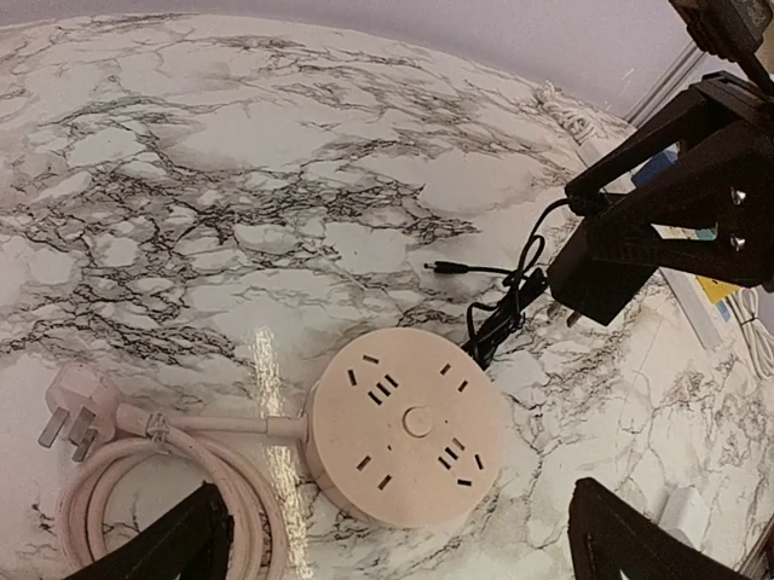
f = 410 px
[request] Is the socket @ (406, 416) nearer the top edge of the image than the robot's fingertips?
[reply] Yes.
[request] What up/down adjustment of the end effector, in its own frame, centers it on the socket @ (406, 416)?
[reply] It's 4 cm down in the gripper's frame.
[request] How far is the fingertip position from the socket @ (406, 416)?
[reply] Something like 9 cm.
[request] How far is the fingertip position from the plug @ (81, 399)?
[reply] Something like 13 cm.
